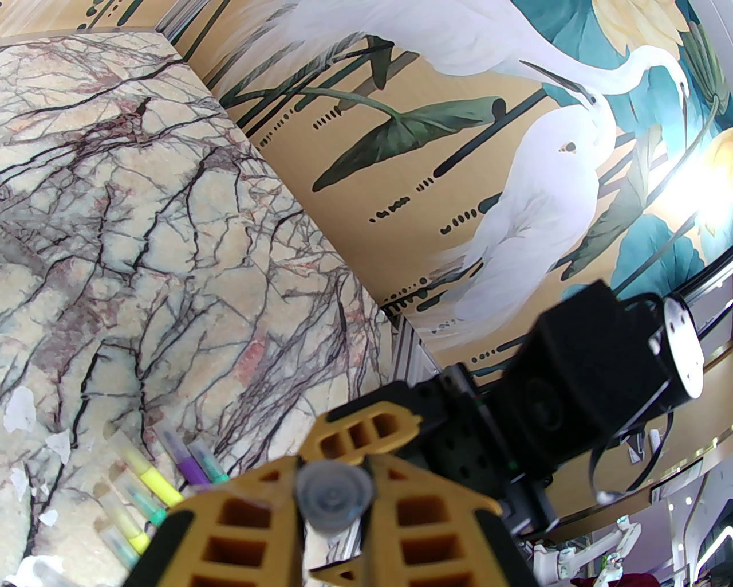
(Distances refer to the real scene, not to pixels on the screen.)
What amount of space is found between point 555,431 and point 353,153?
0.587 m

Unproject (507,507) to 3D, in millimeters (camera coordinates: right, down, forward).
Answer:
(72, 92, 122)

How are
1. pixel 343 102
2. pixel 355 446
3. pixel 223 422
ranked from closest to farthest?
pixel 355 446 → pixel 223 422 → pixel 343 102

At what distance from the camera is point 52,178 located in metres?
0.265

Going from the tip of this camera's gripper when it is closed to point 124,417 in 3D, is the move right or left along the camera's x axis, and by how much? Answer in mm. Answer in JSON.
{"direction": "left", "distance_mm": 151}

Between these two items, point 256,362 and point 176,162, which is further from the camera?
point 176,162

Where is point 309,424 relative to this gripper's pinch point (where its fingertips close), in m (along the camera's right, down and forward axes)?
(-0.020, 0.111, 0.308)

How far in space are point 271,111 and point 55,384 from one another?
1.808 ft

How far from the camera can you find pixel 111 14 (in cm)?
39.6

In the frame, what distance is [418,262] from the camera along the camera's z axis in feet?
2.243

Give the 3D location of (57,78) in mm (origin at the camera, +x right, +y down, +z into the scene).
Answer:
(-317, -234, 297)

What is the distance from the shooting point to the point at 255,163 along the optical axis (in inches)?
22.11

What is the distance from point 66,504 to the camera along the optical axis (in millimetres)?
168

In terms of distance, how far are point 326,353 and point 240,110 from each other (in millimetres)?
445

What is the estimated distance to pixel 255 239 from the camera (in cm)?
47.5

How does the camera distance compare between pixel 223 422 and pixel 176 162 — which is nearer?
pixel 223 422

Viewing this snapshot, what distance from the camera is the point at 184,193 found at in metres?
0.408

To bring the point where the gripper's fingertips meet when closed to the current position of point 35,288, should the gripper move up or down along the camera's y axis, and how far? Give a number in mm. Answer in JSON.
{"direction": "up", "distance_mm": 40}

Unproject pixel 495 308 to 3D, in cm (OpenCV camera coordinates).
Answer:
(31.3, 5.1, 68.9)

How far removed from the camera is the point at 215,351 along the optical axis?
0.347 m

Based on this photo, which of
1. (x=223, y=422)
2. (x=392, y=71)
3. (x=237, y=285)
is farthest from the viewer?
(x=392, y=71)

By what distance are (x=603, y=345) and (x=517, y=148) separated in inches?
22.36

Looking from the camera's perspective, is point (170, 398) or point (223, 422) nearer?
point (170, 398)

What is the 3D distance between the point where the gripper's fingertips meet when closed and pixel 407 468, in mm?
26

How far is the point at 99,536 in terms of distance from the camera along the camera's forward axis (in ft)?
0.567

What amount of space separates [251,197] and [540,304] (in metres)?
0.559

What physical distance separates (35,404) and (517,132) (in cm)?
69.1
